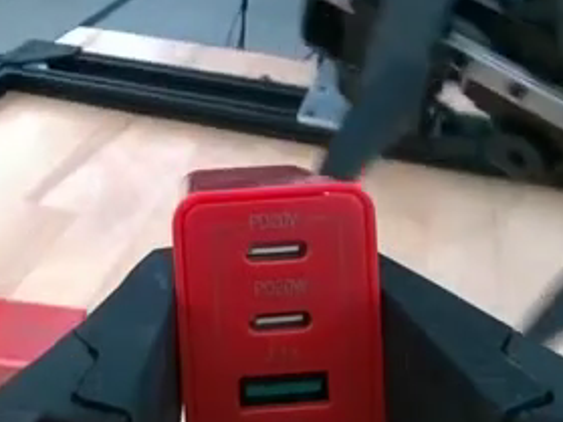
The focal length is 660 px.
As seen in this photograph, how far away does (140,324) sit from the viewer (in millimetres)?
78

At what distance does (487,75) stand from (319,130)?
1.112 feet

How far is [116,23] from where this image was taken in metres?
2.996

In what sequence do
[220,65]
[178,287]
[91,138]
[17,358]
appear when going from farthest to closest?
1. [220,65]
2. [91,138]
3. [17,358]
4. [178,287]

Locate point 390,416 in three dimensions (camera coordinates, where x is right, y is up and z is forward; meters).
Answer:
(0.014, -0.028, 0.093)

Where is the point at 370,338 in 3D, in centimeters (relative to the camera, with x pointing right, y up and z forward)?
(1.2, -1.7, 9.3)

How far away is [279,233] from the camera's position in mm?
90

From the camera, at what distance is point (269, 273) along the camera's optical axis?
90 mm

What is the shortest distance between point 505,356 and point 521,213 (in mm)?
454

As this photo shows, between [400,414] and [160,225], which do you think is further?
[160,225]

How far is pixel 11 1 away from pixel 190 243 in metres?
3.592

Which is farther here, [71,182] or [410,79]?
[71,182]

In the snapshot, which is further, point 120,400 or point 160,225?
point 160,225

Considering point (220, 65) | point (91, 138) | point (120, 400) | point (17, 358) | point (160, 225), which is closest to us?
point (120, 400)

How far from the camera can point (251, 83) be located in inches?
23.81

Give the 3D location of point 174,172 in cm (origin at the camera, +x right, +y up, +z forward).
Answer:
(-8.4, 3.0, 50.3)

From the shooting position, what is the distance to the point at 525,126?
0.725 ft

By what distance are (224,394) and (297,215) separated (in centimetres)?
2.6

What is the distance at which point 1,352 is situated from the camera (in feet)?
1.021

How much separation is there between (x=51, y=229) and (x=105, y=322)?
1.243 feet

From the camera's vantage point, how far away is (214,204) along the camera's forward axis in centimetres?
8.9

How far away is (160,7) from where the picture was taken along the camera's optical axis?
3.234 meters
